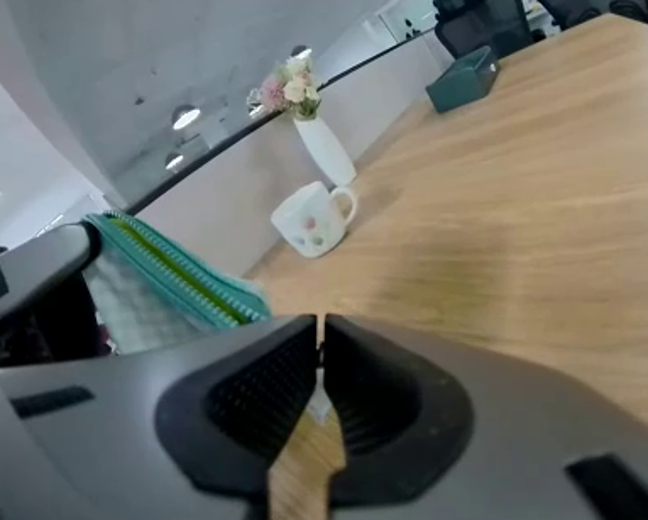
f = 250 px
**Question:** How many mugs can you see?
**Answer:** Just one mug.

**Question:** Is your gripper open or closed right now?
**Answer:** My gripper looks nearly closed, with only a narrow gap between the fingertips.

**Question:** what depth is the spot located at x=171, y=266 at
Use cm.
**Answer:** 12.8 cm

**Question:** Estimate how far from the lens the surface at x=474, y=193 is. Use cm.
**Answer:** 26.5 cm

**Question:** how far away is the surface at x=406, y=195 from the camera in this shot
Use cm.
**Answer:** 36.7 cm

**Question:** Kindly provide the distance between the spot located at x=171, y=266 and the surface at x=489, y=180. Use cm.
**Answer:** 32.3 cm

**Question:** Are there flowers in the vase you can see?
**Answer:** Yes, there are.

